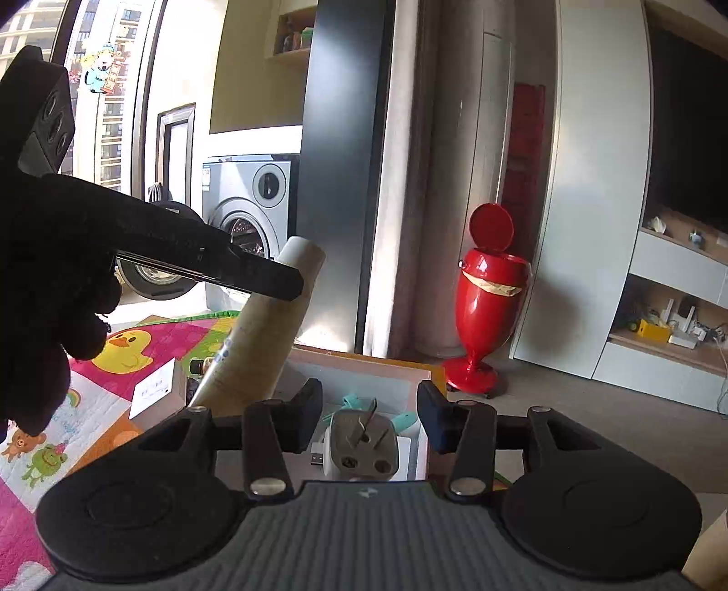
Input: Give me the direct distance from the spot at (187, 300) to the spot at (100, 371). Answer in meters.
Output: 1.53 m
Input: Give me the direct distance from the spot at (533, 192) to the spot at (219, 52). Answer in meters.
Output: 1.76 m
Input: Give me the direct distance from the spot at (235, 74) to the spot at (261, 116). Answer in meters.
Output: 0.30 m
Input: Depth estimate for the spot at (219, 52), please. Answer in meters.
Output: 1.26 m
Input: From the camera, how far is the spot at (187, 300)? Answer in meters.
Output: 1.74 m
